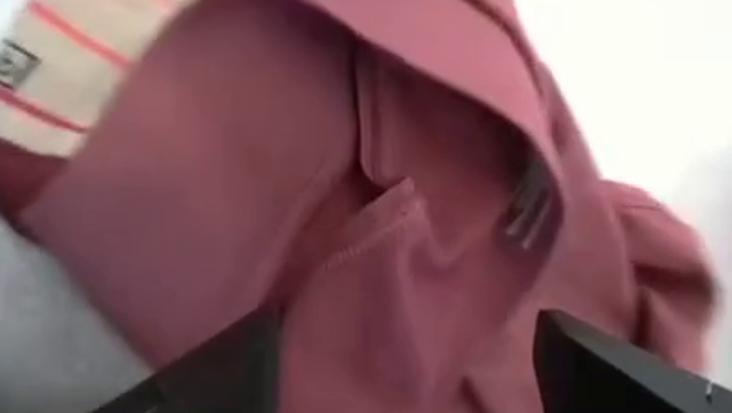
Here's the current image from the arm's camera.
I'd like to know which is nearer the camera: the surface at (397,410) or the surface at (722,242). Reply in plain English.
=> The surface at (397,410), it seems.
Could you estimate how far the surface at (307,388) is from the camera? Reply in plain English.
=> It's 12.7 cm away.
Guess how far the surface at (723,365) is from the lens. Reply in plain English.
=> About 19.2 cm from the camera.
